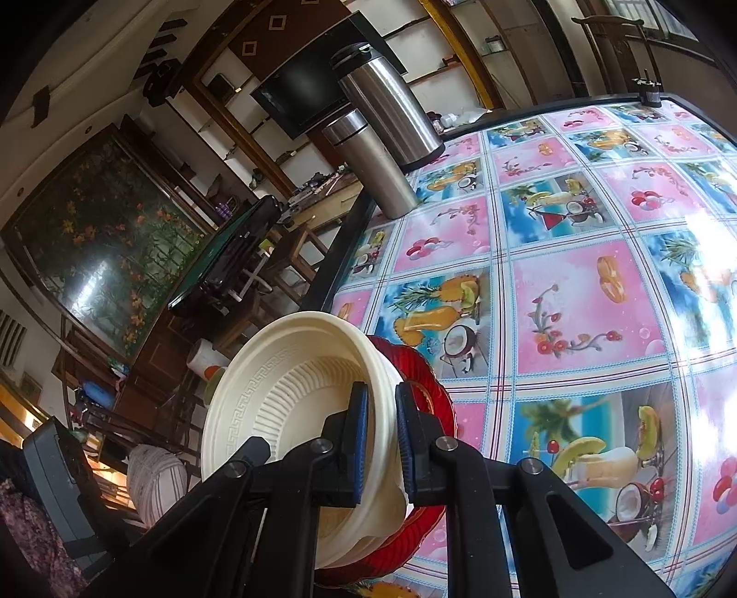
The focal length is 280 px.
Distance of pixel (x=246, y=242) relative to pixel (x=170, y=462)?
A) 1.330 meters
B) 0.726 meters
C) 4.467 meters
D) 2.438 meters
A) 1.330 meters
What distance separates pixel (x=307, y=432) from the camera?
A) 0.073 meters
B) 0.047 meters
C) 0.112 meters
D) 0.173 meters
D) 0.173 meters
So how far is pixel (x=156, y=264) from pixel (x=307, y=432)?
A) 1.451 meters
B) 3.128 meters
B) 3.128 meters
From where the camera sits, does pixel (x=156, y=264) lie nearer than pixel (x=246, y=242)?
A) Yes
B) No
B) No
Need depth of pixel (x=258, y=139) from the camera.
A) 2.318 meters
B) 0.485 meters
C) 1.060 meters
A) 2.318 meters
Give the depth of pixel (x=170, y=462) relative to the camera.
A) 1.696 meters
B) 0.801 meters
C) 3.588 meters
B) 0.801 meters
